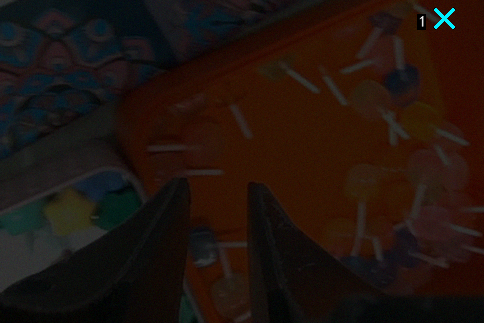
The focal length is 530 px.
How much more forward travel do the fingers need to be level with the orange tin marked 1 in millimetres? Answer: 146 millimetres
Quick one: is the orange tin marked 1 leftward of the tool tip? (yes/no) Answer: No
